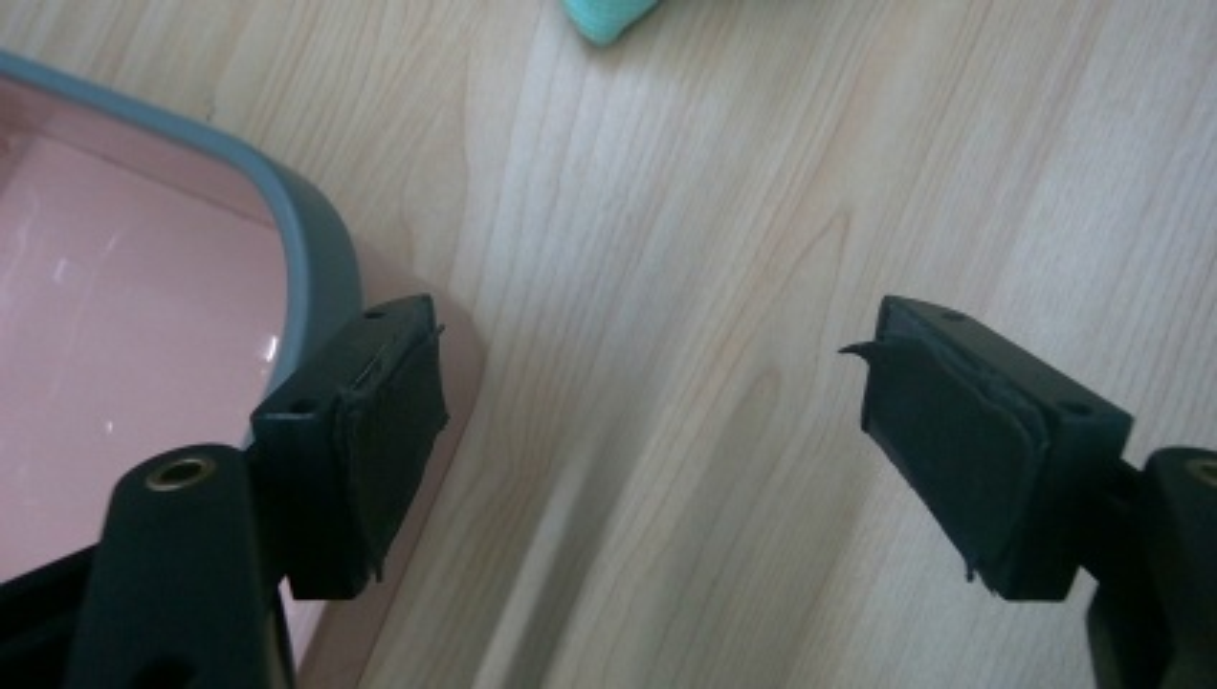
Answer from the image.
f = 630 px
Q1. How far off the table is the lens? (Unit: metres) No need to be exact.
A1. roughly 0.18m

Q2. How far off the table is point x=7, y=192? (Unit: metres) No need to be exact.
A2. roughly 0.00m

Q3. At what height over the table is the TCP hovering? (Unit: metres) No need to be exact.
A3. roughly 0.07m

